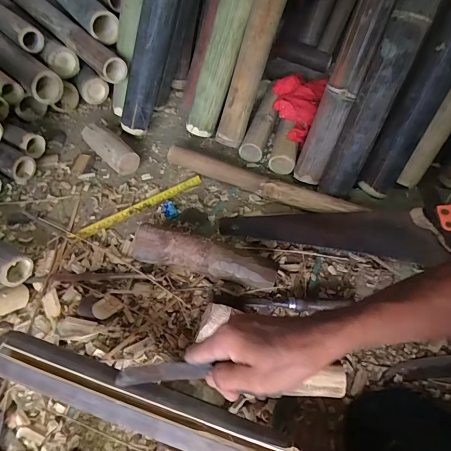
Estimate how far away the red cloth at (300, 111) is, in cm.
84.2
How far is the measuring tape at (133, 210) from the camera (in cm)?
73.5
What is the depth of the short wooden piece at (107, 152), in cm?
79.8
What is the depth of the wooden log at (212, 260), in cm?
61.5
